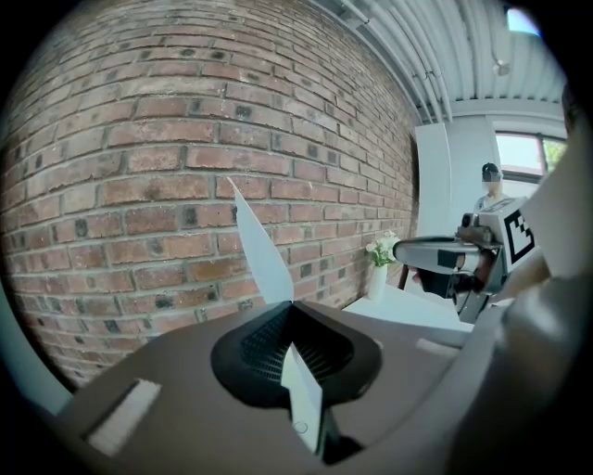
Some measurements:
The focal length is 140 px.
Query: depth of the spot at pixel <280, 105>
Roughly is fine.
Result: approximately 29 centimeters
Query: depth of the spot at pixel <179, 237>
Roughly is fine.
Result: approximately 23 centimeters
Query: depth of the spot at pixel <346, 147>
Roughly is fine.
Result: approximately 44 centimeters
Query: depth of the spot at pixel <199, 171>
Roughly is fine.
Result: approximately 23 centimeters
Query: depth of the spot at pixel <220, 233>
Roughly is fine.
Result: approximately 27 centimeters
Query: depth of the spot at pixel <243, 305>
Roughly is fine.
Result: approximately 33 centimeters
